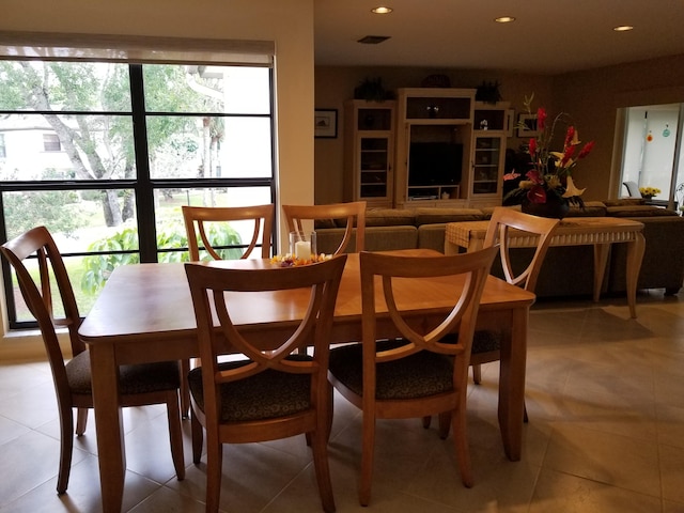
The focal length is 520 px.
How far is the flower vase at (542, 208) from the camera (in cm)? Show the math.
Edge pixels: (521, 207), (568, 209)
Real size ≈ 30.4 cm
Size in the image = √((568 - 521)² + (209 - 207)²) = 47 px
Depth = focal length × real size / size in the image = 520 × 30.4 / 47 = 336.3 cm
